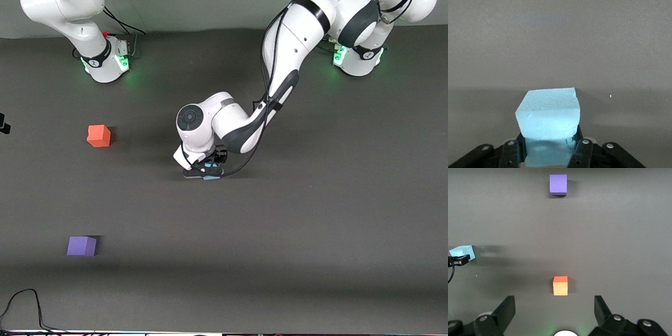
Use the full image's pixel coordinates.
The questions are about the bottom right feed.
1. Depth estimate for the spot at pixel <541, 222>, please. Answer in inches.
22.6 in
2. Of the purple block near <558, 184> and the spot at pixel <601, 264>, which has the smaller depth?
the purple block near <558, 184>
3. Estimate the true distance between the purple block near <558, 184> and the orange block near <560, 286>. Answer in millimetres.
399 mm
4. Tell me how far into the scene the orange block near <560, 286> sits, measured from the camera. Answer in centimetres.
57.6 cm
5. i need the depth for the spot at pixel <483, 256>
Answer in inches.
24.6 in
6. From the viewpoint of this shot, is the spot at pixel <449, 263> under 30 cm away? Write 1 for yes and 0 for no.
0
